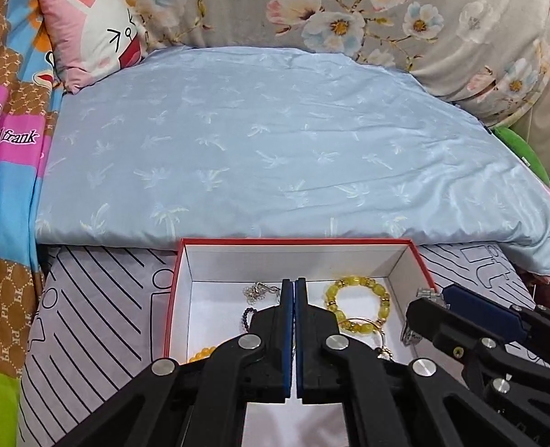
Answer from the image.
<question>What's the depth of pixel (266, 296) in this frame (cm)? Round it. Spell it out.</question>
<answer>twenty-eight centimetres</answer>
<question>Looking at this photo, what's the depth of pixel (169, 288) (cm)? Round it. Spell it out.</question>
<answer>twenty-seven centimetres</answer>
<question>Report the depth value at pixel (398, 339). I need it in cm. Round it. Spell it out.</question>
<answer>twenty-five centimetres</answer>
